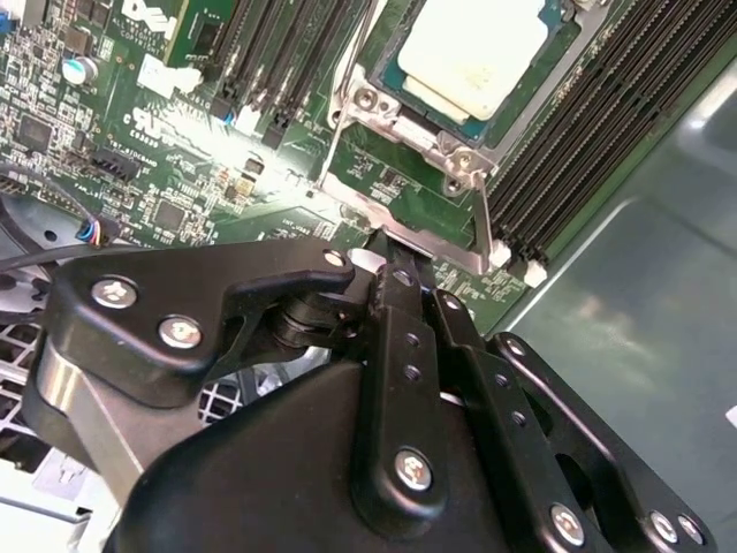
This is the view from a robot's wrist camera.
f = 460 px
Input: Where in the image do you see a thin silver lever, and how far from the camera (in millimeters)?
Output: x=488, y=225, 193 mm
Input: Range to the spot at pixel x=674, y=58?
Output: ~170 mm
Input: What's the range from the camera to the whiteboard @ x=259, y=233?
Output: no whiteboard in view
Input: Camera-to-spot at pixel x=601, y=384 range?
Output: ~163 mm
